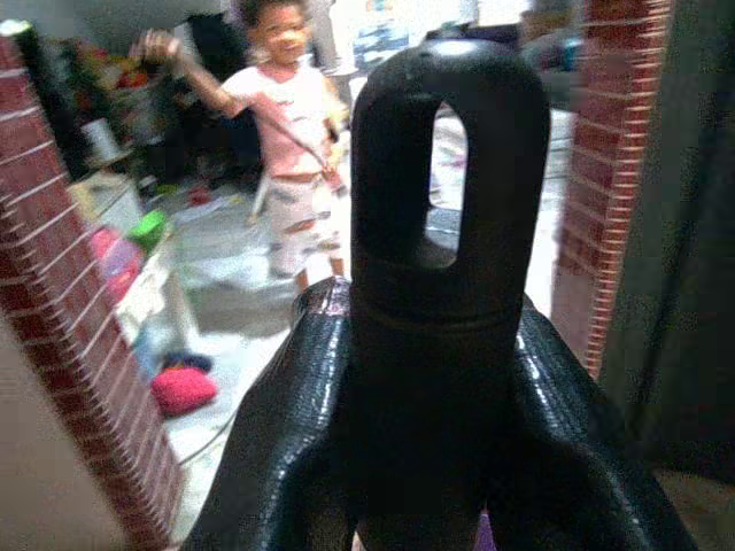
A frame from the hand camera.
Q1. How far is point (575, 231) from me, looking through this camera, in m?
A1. 0.878 metres

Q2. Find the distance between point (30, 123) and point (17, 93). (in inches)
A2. 1.6 inches

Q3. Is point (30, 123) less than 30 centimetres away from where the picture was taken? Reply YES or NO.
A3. NO

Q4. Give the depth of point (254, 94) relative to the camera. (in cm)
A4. 122.2 centimetres

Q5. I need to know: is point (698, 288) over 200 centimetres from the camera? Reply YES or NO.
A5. NO

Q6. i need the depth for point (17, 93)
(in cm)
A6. 65.0 centimetres

